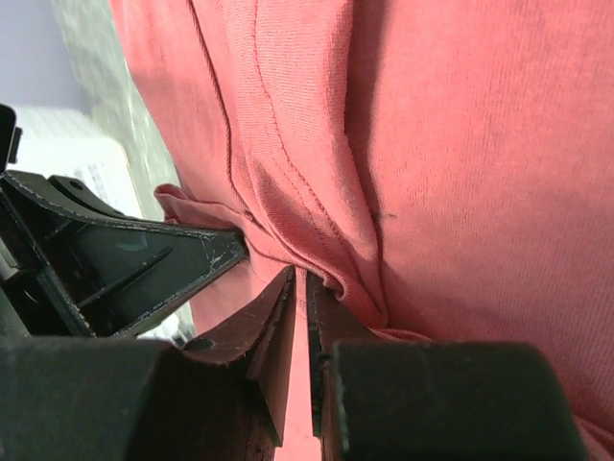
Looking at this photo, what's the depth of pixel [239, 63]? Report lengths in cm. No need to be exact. Looks like 13 centimeters.
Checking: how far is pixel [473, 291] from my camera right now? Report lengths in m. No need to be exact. Around 0.10 meters.
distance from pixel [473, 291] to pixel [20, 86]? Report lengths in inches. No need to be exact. I get 23 inches.
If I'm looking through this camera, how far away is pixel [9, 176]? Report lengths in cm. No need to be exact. Depth: 18 centimeters.
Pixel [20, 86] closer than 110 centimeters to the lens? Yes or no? Yes.
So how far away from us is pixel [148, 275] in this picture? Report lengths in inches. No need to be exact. About 7 inches from the camera.
